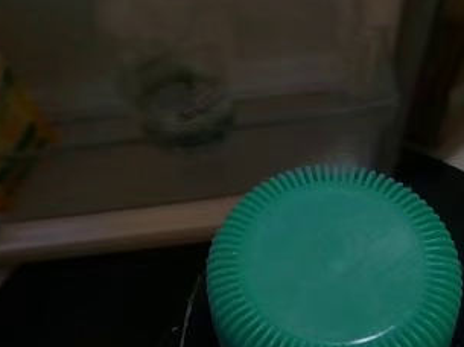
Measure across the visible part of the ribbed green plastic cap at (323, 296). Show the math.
Physical size ≈ 2.9 cm
Endpoints: (209, 296), (460, 296)
Apparent size = 460 − 209 = 251 px
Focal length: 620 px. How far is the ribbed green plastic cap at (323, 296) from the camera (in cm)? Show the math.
Distance from the camera = focal length × physical size ÷ apparent size = 620 × 2.9 ÷ 251 = 7.2 cm
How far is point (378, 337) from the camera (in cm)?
6.7
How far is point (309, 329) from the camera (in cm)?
6.8
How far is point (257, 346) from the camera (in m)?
0.07
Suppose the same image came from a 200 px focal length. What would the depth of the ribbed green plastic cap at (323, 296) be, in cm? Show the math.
Distance from the camera = focal length × physical size ÷ apparent size = 200 × 2.9 ÷ 251 = 2.3 cm
